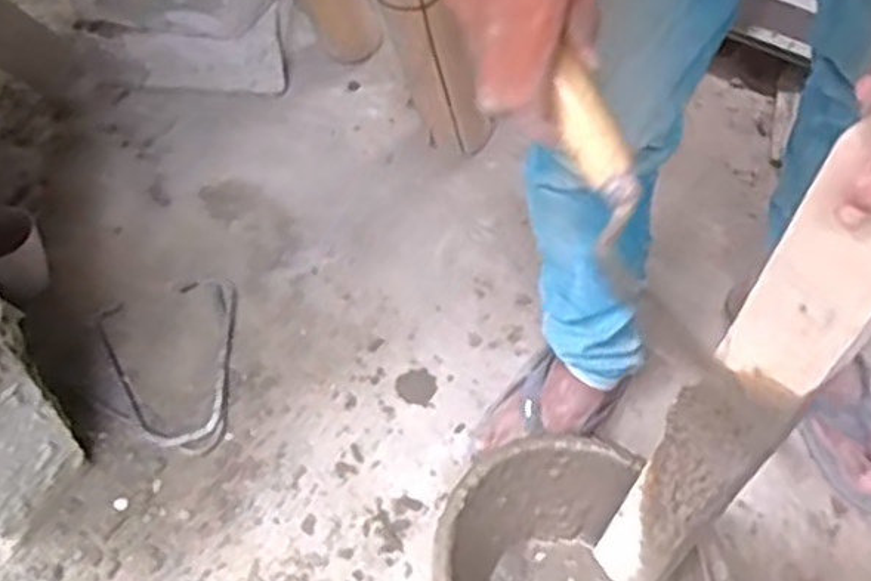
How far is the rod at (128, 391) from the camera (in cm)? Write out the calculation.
Edge pixels: (194, 281), (194, 454)
Actual size ≈ 19.2 cm
Size in the image = 454 - 281 = 173 px
Focal length ≈ 930 px
Depth = focal length × actual size / size in the image = 930 × 19.2 / 173 = 103.2 cm
